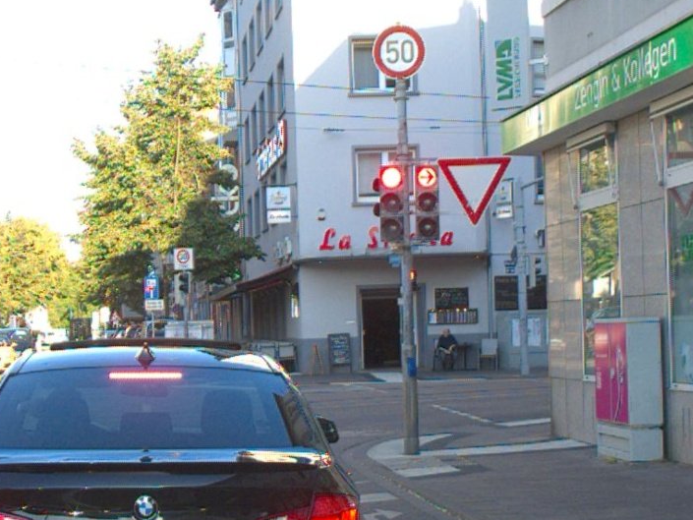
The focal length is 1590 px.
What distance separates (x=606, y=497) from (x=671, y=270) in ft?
11.0

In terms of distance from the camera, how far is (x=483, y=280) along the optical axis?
47.8 m

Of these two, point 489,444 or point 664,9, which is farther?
point 489,444

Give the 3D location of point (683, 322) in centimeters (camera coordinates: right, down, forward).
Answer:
(318, 58, 1544)

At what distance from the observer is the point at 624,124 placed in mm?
16773

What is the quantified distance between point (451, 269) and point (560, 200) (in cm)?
2862

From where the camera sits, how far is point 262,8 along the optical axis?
56.2 m

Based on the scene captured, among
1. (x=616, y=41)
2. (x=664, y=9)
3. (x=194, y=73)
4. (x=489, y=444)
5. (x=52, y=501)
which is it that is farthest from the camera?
(x=194, y=73)

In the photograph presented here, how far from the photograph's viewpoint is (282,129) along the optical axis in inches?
1961

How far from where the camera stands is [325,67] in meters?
47.4

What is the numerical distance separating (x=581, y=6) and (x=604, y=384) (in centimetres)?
429

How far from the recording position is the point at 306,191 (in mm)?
47133

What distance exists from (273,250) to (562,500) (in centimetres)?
4050

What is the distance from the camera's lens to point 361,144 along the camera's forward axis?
4741 centimetres

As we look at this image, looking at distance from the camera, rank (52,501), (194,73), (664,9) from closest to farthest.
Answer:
1. (52,501)
2. (664,9)
3. (194,73)

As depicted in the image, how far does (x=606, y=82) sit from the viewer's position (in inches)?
621

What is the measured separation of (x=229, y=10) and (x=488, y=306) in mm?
25139

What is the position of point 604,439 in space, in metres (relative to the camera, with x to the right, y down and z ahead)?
(2.60, 1.74, 16.37)

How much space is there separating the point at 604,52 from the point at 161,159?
114 feet

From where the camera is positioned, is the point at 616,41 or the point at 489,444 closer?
the point at 616,41

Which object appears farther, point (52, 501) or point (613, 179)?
point (613, 179)

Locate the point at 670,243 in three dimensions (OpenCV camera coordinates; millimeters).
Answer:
(3048, -142, 15413)

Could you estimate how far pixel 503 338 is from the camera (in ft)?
156
